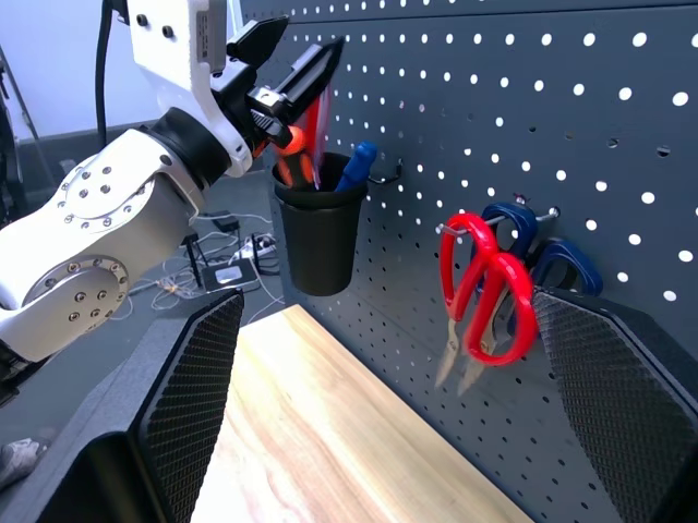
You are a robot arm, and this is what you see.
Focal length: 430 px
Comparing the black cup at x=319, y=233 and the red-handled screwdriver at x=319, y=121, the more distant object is the black cup.
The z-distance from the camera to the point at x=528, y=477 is 36.6 centimetres.
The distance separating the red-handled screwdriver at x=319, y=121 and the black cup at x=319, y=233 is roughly 9.0 centimetres.
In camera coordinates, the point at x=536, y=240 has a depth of 26.0 centimetres.
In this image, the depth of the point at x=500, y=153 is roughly 27.1 centimetres.
